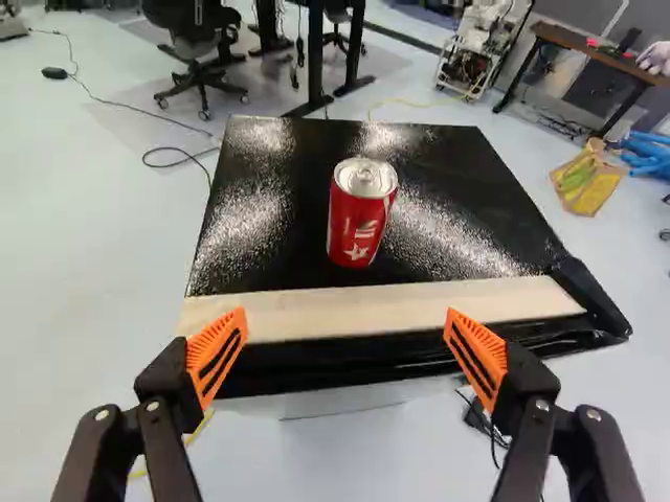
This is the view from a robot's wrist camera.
| the red can @ (363, 183) width (real) | 5.6 cm. |
| the pale strip @ (298, 314) z distance from camera | 24.6 cm. |
| object length the red can @ (363, 183) | 11.4 cm. |
